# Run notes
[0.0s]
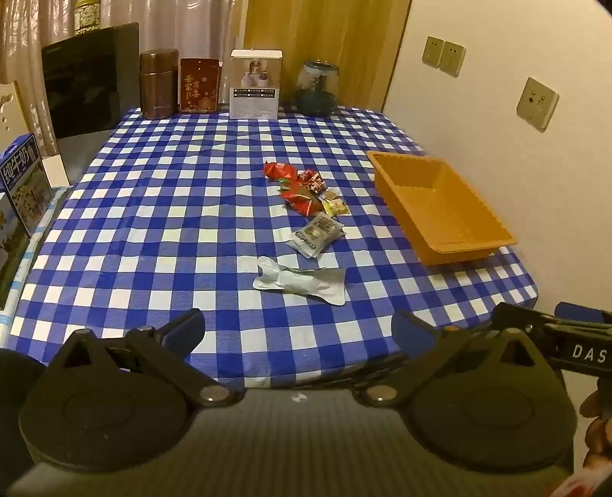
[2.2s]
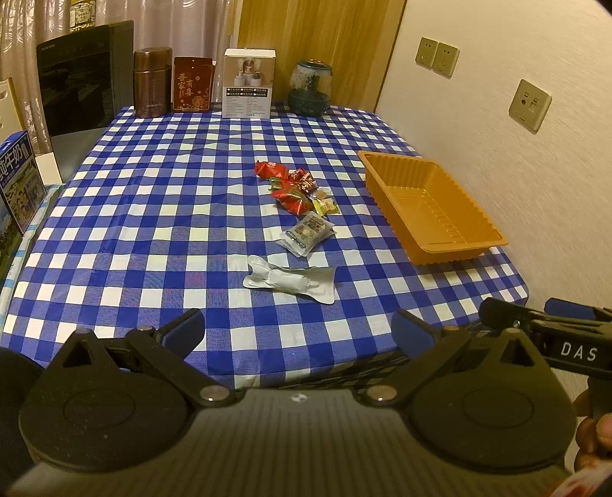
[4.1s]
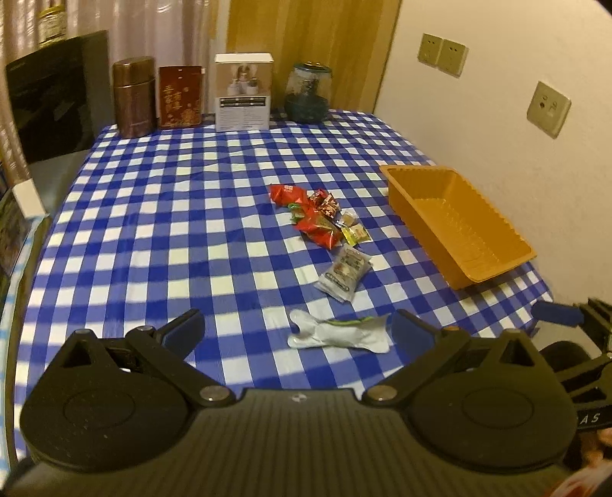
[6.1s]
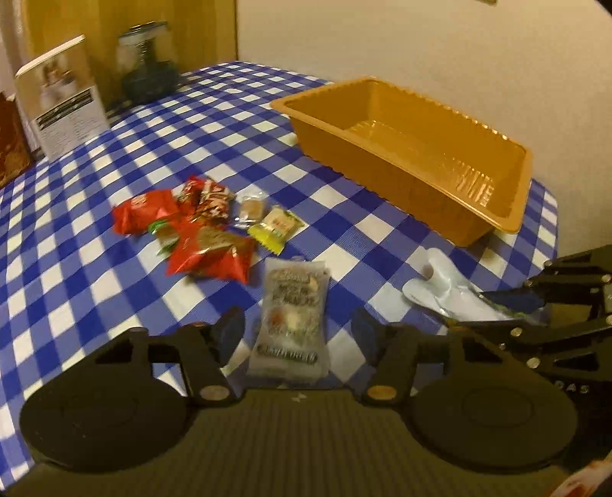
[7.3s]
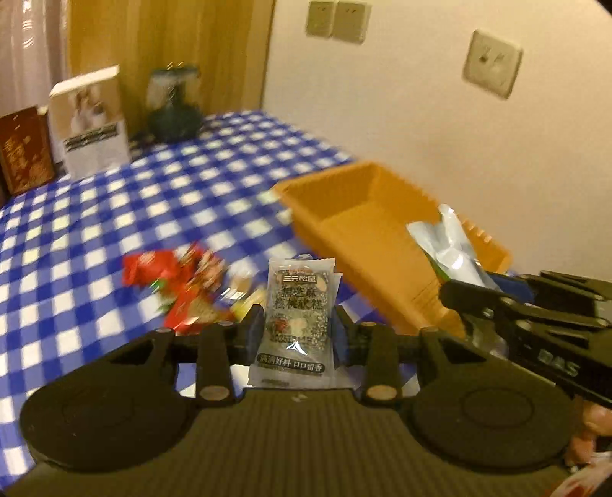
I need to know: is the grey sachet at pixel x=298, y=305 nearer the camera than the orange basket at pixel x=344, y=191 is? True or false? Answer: true
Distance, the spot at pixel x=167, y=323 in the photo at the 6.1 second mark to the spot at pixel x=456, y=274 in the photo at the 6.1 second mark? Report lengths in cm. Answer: 21
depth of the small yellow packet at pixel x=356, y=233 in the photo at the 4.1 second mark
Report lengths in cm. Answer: 43
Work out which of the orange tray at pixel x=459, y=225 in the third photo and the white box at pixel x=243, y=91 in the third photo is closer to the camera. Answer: orange tray
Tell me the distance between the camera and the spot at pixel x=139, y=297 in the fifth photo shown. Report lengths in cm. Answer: 28
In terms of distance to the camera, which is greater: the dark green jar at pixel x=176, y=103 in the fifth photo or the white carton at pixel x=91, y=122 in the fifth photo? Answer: dark green jar
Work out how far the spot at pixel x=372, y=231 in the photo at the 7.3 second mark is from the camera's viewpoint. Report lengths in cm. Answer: 42
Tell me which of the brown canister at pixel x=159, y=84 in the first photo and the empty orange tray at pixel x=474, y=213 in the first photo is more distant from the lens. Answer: brown canister
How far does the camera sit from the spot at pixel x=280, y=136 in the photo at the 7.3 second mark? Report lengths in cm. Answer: 64
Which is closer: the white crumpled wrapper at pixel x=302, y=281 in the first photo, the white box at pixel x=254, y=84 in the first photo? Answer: white crumpled wrapper
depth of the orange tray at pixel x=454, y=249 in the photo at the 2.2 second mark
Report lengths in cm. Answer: 37
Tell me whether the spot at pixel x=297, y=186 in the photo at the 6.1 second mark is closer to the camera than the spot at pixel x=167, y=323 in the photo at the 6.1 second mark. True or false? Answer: false
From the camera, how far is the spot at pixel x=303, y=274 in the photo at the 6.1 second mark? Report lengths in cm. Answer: 20
